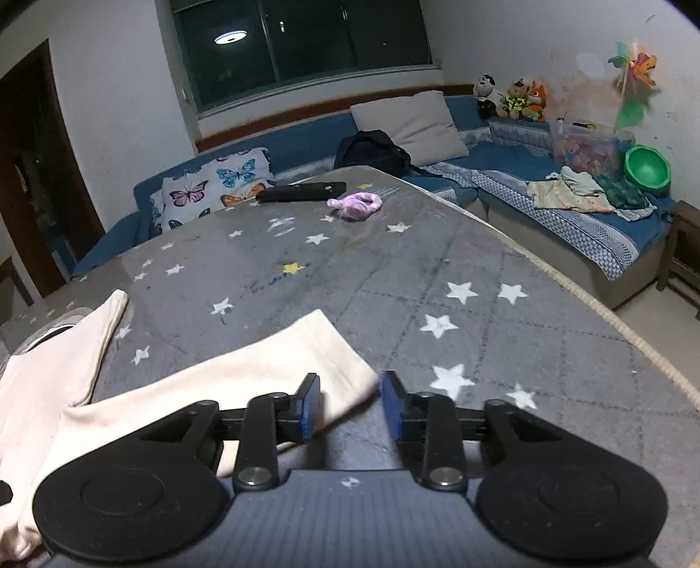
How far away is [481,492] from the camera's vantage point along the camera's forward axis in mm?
48

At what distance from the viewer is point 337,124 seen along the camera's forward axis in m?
1.675

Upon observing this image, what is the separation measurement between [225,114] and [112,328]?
2257mm

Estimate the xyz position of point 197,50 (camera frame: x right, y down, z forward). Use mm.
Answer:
(-1188, -1970, 1755)

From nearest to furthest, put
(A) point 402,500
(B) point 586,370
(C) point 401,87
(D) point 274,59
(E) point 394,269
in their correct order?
(A) point 402,500, (B) point 586,370, (E) point 394,269, (D) point 274,59, (C) point 401,87

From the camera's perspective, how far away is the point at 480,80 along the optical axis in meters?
1.760

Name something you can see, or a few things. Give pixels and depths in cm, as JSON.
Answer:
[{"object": "blue sofa", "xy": [525, 184], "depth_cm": 117.5}, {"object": "black remote", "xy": [302, 192], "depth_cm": 47.2}, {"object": "pink cloth toy", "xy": [355, 206], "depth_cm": 36.1}]

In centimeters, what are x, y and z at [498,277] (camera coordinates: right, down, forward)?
(11.4, -2.0, 23.1)

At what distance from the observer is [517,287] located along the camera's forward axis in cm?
21.6

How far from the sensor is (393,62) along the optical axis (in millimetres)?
2229

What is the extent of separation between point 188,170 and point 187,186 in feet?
0.551

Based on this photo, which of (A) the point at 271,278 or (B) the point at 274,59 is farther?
(B) the point at 274,59

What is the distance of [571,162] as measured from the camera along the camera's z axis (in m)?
1.212

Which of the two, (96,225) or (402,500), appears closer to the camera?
(402,500)

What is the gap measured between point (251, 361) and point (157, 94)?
207.0 centimetres

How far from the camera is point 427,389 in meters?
0.167

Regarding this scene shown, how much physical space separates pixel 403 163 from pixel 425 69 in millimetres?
1544

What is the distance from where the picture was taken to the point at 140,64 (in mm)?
1234
